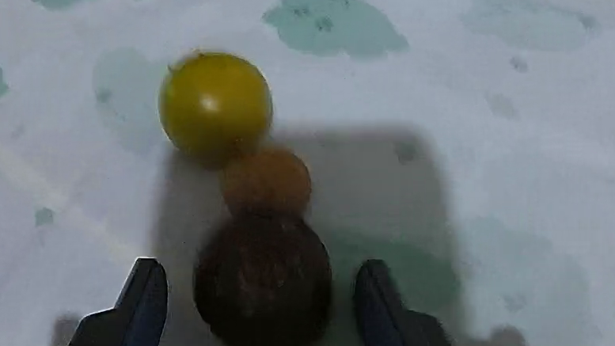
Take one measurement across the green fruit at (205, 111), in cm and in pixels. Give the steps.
True span ≈ 3.6 cm
Opposite edges: (165, 132), (266, 81)
Span in pixels = √((266 - 165)² + (132 - 81)²) = 113 px
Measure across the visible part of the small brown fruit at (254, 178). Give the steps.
True span ≈ 2.5 cm
Opposite edges: (221, 177), (310, 180)
Span in pixels = √((310 - 221)² + (180 - 177)²) = 89 px
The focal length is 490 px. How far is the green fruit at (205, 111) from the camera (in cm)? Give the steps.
Distance from the camera = focal length · true span / span in pixels = 490 · 3.6 / 113 = 15.6 cm
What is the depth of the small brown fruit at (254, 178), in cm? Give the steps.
Distance from the camera = focal length · true span / span in pixels = 490 · 2.5 / 89 = 13.8 cm
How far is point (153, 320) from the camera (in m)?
0.104
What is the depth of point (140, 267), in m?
0.111
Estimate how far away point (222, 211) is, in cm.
15.1
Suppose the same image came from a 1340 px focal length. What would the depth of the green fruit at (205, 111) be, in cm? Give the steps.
Distance from the camera = focal length · true span / span in pixels = 1340 · 3.6 / 113 = 42.7 cm
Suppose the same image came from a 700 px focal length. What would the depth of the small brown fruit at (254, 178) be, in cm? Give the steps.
Distance from the camera = focal length · true span / span in pixels = 700 · 2.5 / 89 = 19.7 cm
